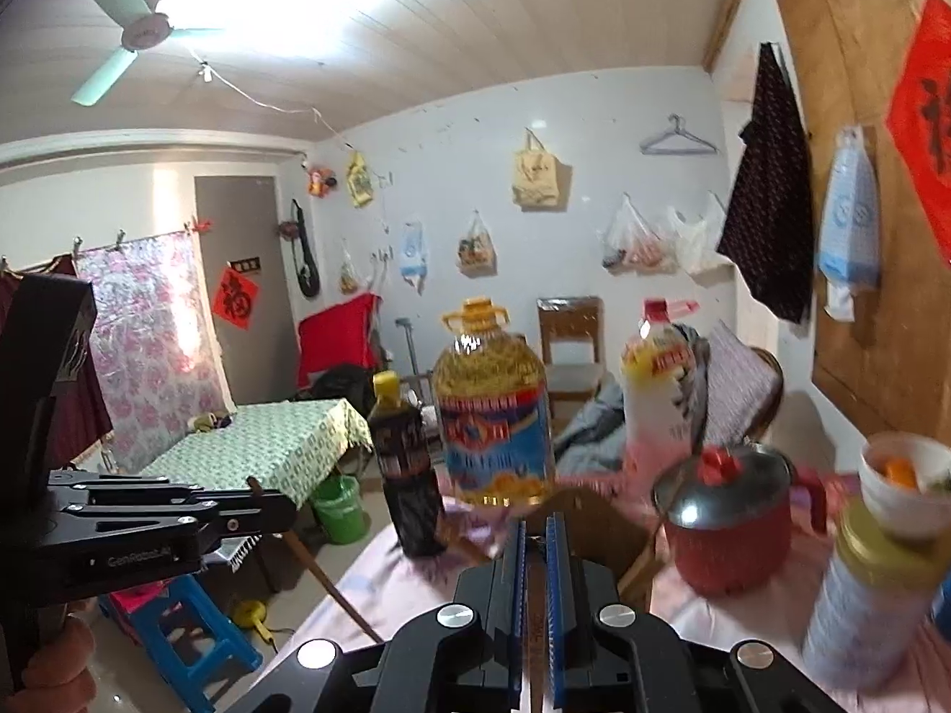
> I'm curious how wide the oil jug is.
16.1 cm
> check: width of the dark bottle near 404,467 < 16 cm? Write 1 for yes and 0 for no.
1
> ok so the red pot and the pale bottle near 655,402, which one is further away from the camera in this shot
the pale bottle
> I'm trying to figure out if the tin or the oil jug is closer to the camera. Which?
the tin
> Measure longest side of the oil jug.
30.6 cm
